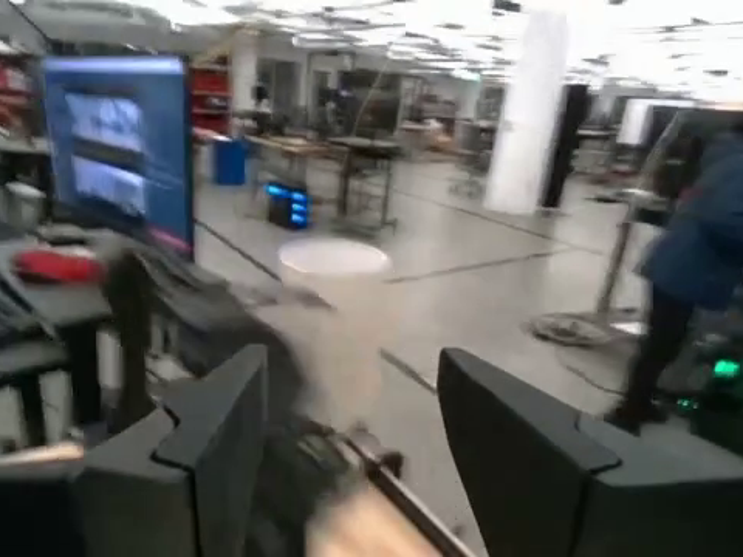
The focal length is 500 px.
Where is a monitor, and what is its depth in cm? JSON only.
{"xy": [118, 126], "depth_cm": 114.5}
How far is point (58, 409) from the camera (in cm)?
165.3
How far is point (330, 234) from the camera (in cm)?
544.1
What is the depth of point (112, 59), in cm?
109.2
